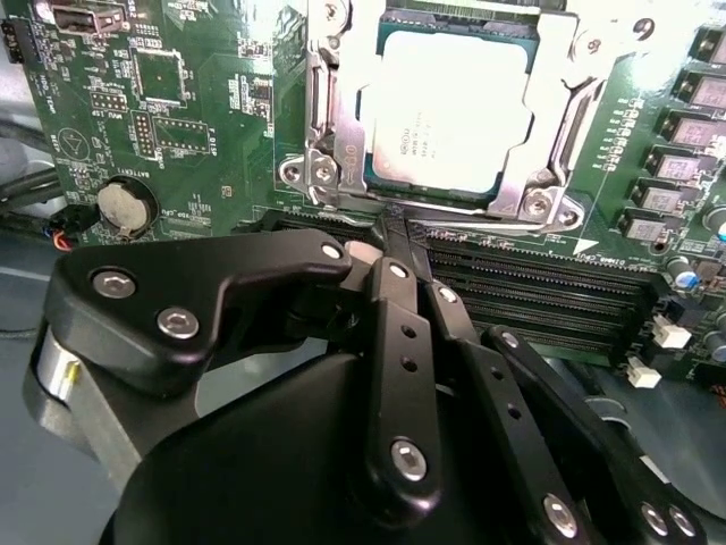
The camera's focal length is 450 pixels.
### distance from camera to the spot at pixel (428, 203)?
0.148 m

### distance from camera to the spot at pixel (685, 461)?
0.150 m

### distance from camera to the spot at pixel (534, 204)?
0.142 m

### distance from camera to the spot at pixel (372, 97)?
0.131 m

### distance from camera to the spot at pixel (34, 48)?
0.147 m

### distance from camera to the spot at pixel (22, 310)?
0.181 m

